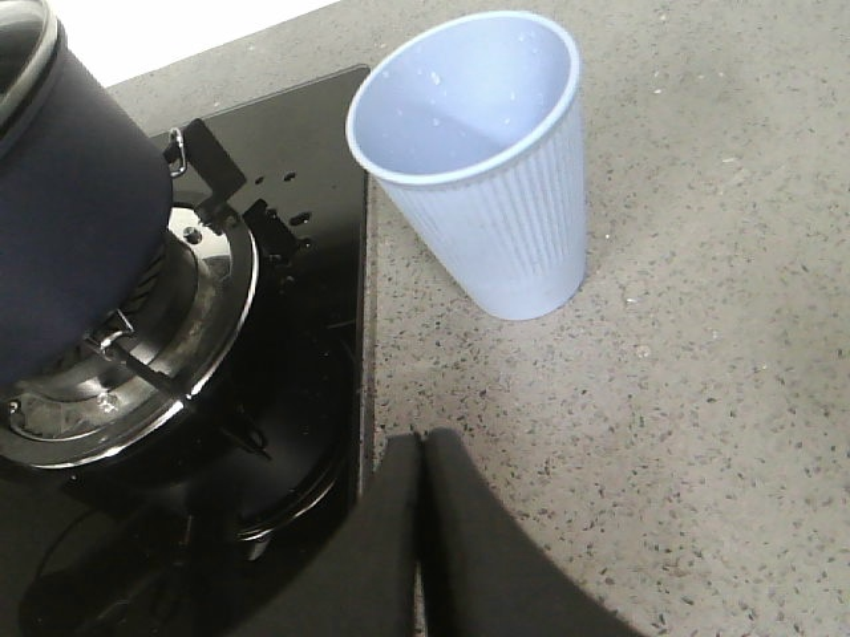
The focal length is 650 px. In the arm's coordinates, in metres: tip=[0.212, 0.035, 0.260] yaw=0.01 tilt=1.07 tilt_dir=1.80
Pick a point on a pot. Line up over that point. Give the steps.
Pot: at (84, 178)
Spot straight below the gripper: (591, 628)
Offset right in the image ≈ -0.144 m
Offset up in the image ≈ 0.154 m
Image right, in the arm's axes = (cos(yaw), sin(yaw)) = (cos(0.01), sin(0.01)) = (1.000, 0.010)
Image up, in the arm's axes = (-sin(yaw), cos(yaw)) = (-0.010, 1.000)
Move = offset right × image right + offset up × image up = -0.144 × (1.000, 0.010) + 0.154 × (-0.010, 1.000) = (-0.146, 0.153) m
Goal = tip + move = (0.212, 0.035) + (-0.146, 0.153) = (0.066, 0.188) m
Distance to move = √((-0.146)² + 0.153²) = 0.211 m
Lined up already (within 0.02 m)? 0.211 ≥ 0.02, so no
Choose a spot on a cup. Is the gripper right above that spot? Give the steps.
Cup: at (465, 122)
Spot straight below the gripper: (591, 628)
Offset right in the image ≈ -0.004 m
Offset up in the image ≈ 0.182 m
Image right, in the arm's axes = (cos(yaw), sin(yaw)) = (cos(0.01), sin(0.01)) = (1.000, 0.010)
Image up, in the arm's axes = (-sin(yaw), cos(yaw)) = (-0.010, 1.000)
Move = offset right × image right + offset up × image up = -0.004 × (1.000, 0.010) + 0.182 × (-0.010, 1.000) = (-0.006, 0.182) m
Goal = tip + move = (0.212, 0.035) + (-0.006, 0.182) = (0.206, 0.217) m
Distance to move = √((-0.006)² + 0.182²) = 0.182 m
Lined up (within 0.02 m)? 0.182 ≥ 0.02, so no
